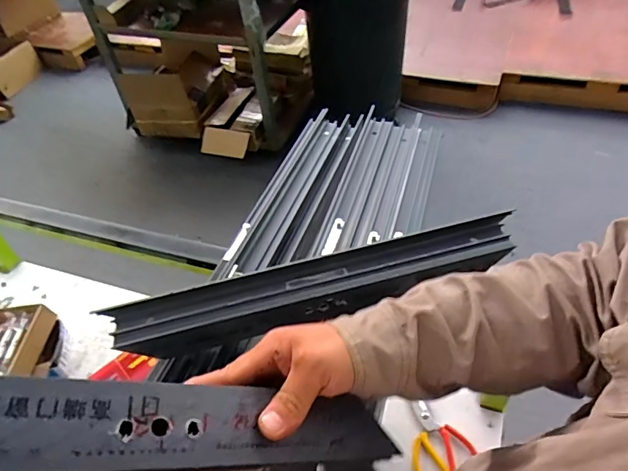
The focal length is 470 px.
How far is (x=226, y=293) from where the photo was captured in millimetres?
608

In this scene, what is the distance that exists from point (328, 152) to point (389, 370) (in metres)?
0.726

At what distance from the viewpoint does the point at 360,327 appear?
364 mm

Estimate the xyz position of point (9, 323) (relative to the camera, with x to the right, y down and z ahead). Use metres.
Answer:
(-0.616, 0.178, 0.948)

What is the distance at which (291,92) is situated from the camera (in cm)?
243.3

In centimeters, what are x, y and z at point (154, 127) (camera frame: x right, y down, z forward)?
(-78.4, -53.0, 230.7)

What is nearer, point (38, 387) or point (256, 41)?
point (38, 387)

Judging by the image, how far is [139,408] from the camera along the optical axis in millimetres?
294

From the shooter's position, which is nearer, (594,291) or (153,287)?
(594,291)

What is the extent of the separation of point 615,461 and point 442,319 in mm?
149

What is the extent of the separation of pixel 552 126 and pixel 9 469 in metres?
2.542

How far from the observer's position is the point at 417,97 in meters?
2.652

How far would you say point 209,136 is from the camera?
87.58 inches

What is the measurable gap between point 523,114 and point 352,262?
7.194ft

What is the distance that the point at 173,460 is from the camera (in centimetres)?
29.6

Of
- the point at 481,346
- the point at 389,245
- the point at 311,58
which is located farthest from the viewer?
the point at 311,58

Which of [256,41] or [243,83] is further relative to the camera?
[243,83]

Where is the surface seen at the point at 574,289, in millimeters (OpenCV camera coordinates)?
(206, 43, 370)

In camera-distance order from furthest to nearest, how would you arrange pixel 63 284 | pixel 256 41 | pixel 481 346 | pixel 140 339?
1. pixel 256 41
2. pixel 63 284
3. pixel 140 339
4. pixel 481 346

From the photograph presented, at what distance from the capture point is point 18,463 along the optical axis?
249mm

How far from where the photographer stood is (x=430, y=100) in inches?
104.94

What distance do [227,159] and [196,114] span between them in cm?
25.0

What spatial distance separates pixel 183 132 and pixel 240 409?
212.8 cm
